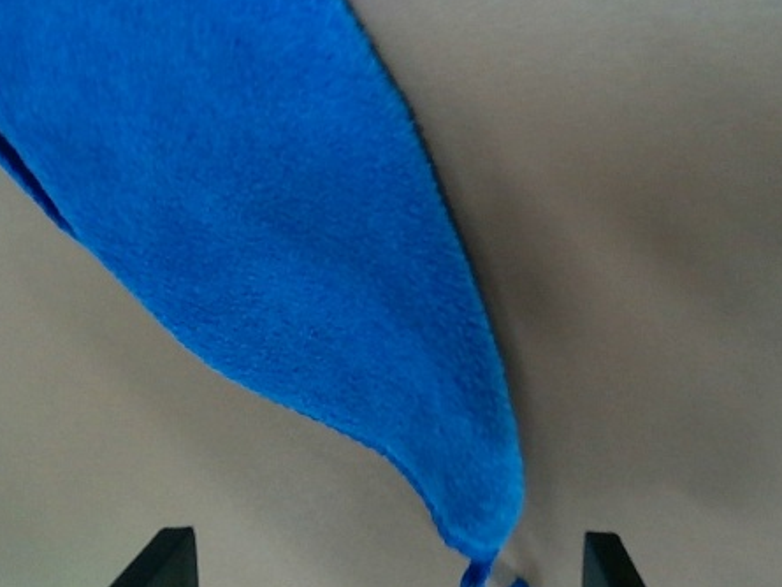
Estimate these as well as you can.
* **the towel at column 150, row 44 offset from fingertips:** Left: 61 mm, up: 122 mm and forward: 17 mm.
